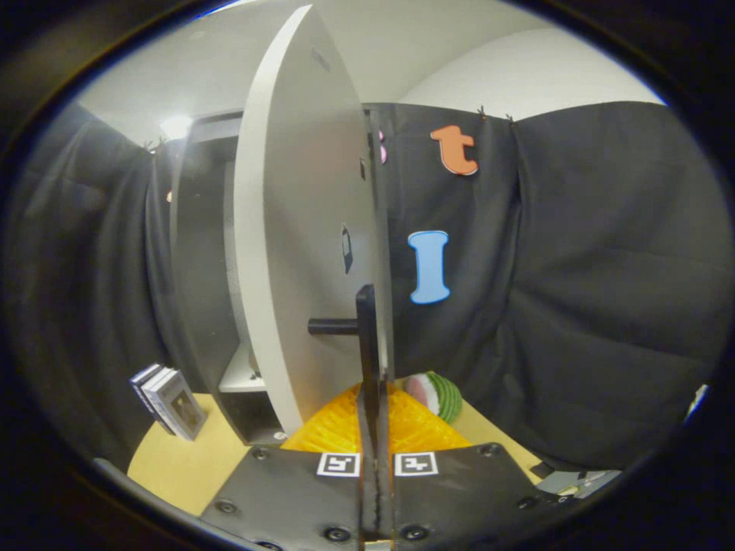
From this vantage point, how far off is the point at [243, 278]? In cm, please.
9.2 centimetres
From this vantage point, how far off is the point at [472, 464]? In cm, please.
5.1 centimetres
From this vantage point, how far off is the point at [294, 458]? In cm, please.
5.8 centimetres
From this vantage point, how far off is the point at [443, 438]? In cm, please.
7.4 centimetres
